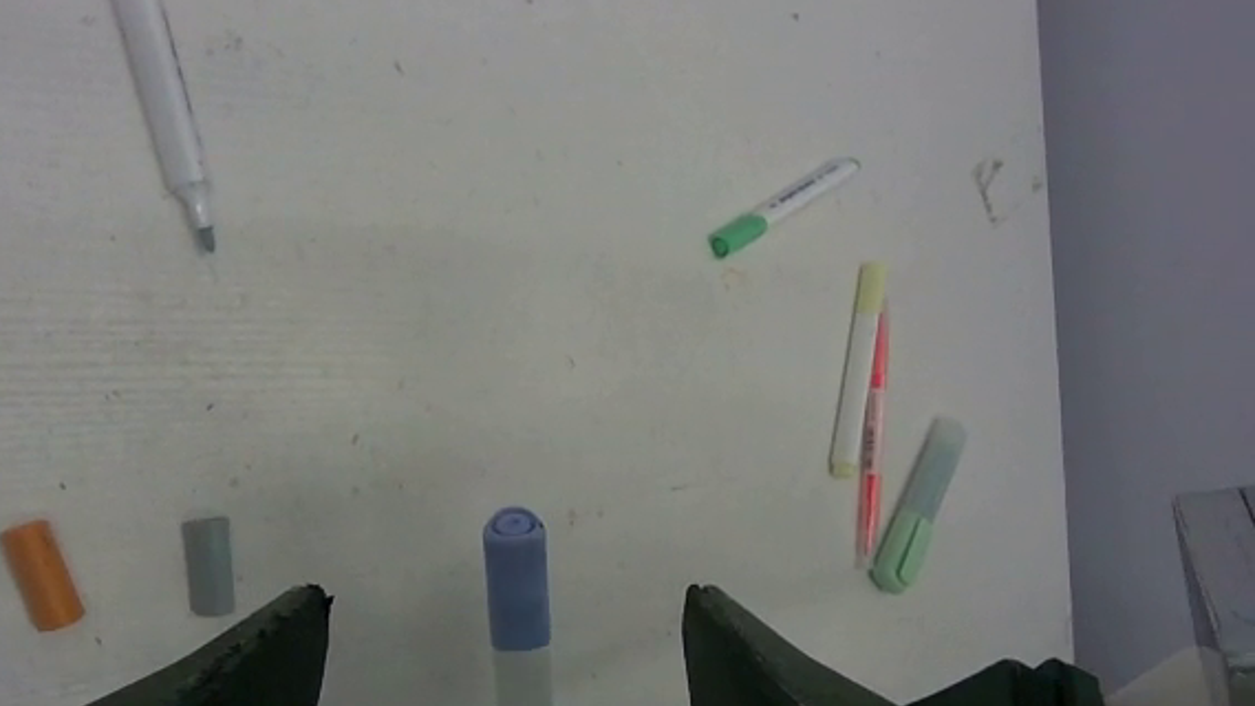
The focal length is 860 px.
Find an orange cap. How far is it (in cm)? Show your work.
Location: (45, 574)
Opposite edges: (20, 525), (63, 627)
Apparent size = √((63 - 20)² + (627 - 525)²) = 111 px
Real size ≈ 3.1 cm
Distance = focal length × real size / apparent size = 860 × 3.1 / 111 = 24.0 cm
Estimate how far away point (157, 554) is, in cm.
26.4
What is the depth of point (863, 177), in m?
0.49
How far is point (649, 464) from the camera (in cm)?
38.6
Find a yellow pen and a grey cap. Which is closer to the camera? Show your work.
Yellow pen: at (856, 367), depth ≈ 47.2 cm
Grey cap: at (208, 565), depth ≈ 26.8 cm
Compare the depths: 26.8 < 47.2
Closer: grey cap
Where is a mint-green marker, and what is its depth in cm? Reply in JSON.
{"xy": [918, 504], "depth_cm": 50.0}
